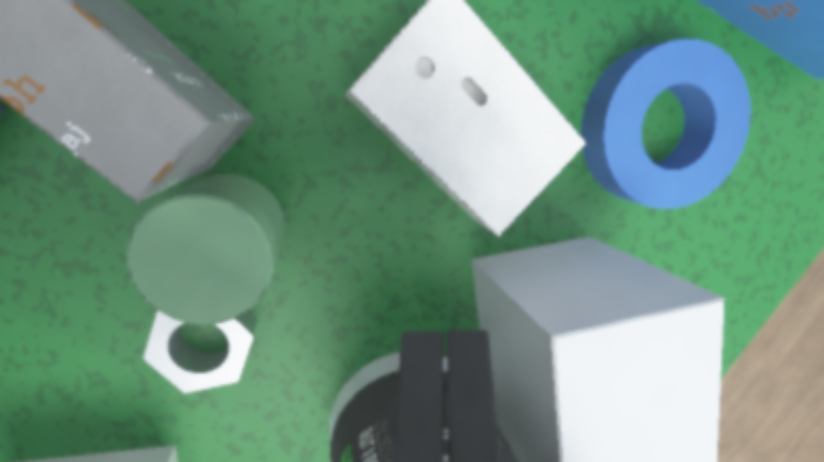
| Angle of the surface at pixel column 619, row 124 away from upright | 90° |
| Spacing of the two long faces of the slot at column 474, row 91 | 0.005m |
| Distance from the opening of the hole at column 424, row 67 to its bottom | 0.004m |
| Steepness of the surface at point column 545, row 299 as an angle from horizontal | 90° |
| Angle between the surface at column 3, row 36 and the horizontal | 0° |
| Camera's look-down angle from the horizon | 75° |
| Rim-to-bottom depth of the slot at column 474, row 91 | 0.008m |
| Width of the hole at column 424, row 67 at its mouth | 0.006m |
